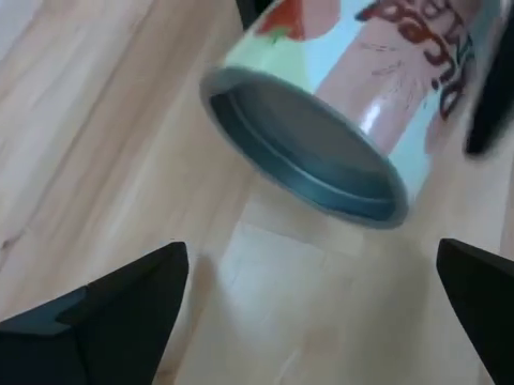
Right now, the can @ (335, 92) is 2.2 in from the gripper tips.
